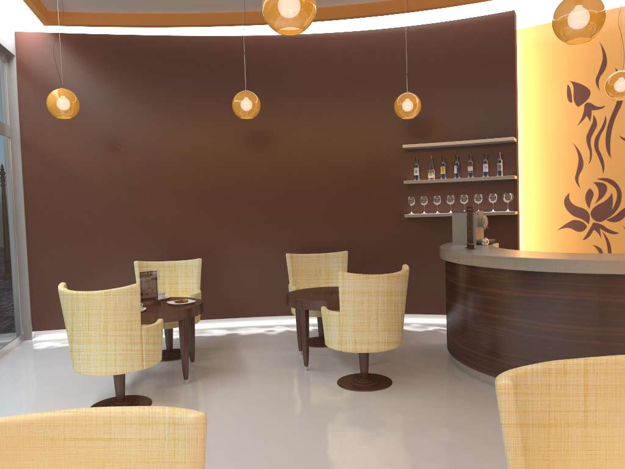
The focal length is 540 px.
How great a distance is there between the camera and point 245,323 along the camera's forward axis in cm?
732

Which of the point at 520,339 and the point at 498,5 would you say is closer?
the point at 520,339

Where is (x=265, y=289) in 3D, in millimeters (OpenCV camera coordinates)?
(-623, 729, 7222)

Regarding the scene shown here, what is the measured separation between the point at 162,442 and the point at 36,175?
245 inches

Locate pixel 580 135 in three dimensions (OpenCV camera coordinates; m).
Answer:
(3.36, -1.25, 6.80)

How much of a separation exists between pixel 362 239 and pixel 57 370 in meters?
3.87

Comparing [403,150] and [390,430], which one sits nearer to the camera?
[390,430]

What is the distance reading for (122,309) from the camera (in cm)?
394

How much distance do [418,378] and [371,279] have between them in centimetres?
114

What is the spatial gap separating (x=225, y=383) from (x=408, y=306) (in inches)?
121

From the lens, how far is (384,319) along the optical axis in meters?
4.36

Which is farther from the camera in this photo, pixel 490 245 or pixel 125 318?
pixel 490 245

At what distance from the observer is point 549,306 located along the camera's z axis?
4.06 meters

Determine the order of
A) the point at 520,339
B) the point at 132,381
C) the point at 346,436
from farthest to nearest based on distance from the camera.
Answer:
the point at 132,381 → the point at 520,339 → the point at 346,436

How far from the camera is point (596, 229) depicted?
22.1 feet

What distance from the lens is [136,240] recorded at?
6987 mm

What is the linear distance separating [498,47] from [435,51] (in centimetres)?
75

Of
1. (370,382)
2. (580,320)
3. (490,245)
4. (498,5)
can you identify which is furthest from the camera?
(498,5)

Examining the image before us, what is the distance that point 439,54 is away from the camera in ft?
22.3

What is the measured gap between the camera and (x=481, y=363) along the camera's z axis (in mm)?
4584

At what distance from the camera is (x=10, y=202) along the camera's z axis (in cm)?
647

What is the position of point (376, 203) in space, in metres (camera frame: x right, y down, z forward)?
(0.84, -0.40, 7.09)

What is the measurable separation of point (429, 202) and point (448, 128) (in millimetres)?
955
